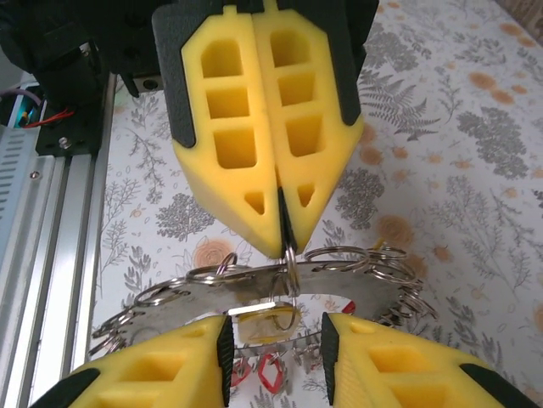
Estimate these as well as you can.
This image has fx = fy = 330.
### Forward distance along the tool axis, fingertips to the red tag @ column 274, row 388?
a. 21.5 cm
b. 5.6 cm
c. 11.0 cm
c

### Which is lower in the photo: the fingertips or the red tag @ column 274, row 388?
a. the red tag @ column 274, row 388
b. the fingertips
a

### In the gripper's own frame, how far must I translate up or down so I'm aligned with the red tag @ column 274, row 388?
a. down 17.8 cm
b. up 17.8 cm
a

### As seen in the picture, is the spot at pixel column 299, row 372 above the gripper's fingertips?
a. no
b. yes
a

